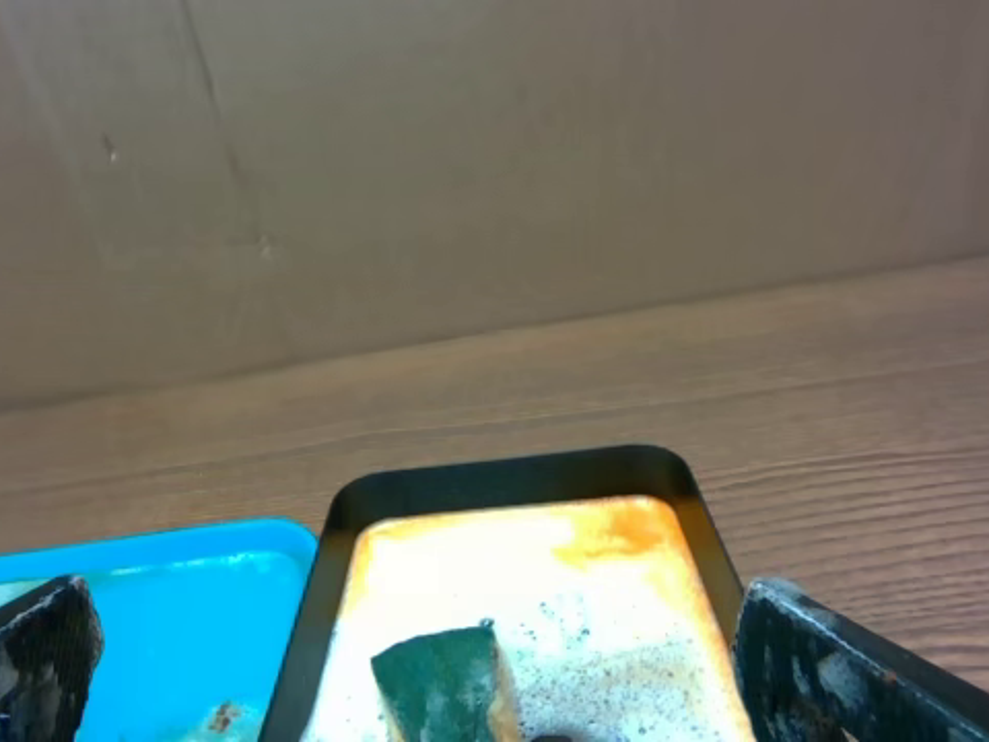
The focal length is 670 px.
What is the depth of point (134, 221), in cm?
59.6
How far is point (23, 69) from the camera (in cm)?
53.6
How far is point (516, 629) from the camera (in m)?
0.304
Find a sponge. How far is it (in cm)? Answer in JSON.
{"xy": [439, 681], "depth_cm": 26.0}
